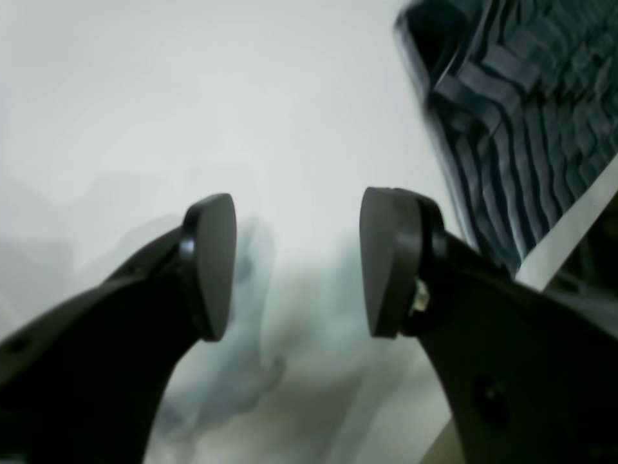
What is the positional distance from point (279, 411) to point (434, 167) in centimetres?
19.5

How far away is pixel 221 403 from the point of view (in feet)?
0.602

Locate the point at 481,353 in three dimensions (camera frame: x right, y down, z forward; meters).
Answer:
(0.036, 0.025, 0.072)

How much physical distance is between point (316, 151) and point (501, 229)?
194 millimetres

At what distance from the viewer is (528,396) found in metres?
0.060

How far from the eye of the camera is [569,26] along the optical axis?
34.4 centimetres

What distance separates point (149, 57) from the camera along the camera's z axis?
0.529 feet

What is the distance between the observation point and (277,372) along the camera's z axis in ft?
0.656

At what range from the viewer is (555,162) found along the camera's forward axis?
1.117ft

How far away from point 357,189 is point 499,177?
15.2 cm

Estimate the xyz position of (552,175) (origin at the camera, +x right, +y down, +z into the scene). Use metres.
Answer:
(0.235, -0.054, 0.338)

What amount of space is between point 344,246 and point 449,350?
13.6 centimetres

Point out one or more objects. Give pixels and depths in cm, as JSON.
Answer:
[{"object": "T-shirt", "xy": [505, 96], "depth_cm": 29.7}]

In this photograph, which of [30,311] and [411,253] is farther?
[30,311]

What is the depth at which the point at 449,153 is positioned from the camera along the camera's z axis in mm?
266

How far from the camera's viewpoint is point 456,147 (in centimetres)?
27.0

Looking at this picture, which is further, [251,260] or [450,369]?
[251,260]

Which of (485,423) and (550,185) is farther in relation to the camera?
(550,185)
